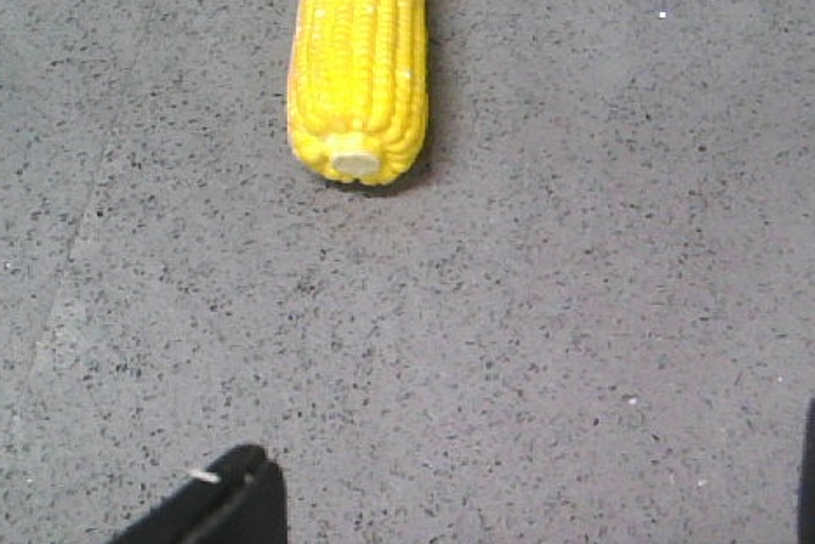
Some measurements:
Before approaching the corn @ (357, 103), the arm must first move 6.6 centimetres to the left and 1.8 centimetres up.
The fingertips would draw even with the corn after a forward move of 20.4 centimetres.
